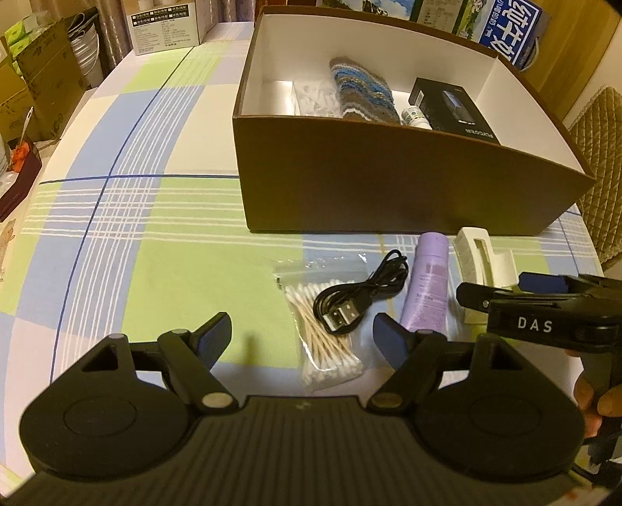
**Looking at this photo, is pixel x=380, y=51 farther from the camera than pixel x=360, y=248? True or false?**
true

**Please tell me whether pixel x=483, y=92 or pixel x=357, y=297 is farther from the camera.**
pixel x=483, y=92

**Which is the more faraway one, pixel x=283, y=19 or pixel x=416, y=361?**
pixel x=283, y=19

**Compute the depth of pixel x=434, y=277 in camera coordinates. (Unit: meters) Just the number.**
0.21

